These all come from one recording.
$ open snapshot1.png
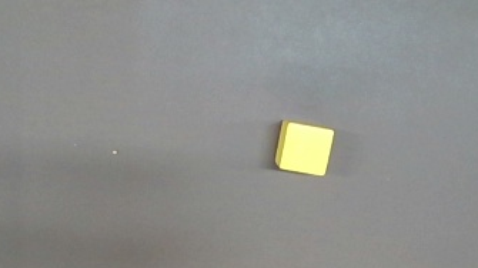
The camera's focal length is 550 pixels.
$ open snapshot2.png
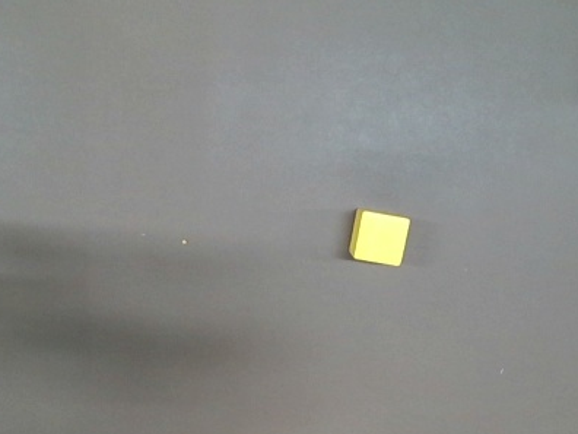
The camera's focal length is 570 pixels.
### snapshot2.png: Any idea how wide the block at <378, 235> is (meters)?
about 0.057 meters

